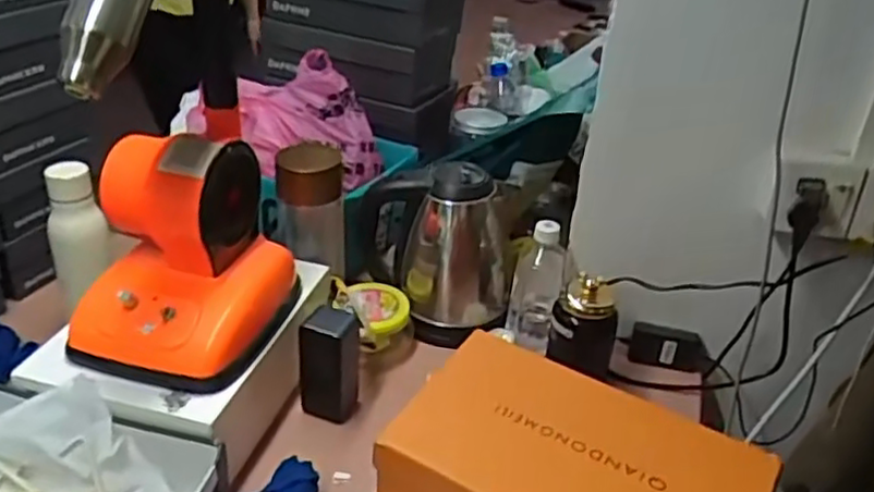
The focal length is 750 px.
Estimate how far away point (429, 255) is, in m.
0.93
